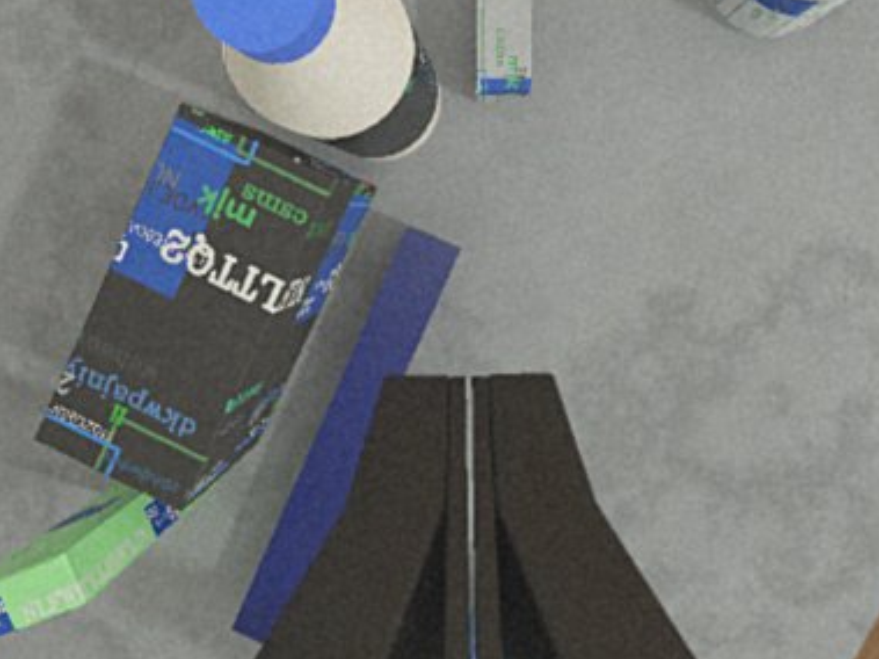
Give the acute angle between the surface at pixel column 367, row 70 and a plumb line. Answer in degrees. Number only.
25
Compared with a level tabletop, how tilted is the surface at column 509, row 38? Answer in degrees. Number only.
0
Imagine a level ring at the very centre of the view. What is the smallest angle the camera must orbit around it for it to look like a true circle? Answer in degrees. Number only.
11
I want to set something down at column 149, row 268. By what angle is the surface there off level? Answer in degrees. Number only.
0
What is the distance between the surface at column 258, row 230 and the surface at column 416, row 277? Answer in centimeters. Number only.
7.7
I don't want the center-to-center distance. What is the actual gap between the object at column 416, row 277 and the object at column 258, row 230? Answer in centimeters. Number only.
2.2
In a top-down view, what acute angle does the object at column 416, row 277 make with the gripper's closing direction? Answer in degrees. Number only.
65
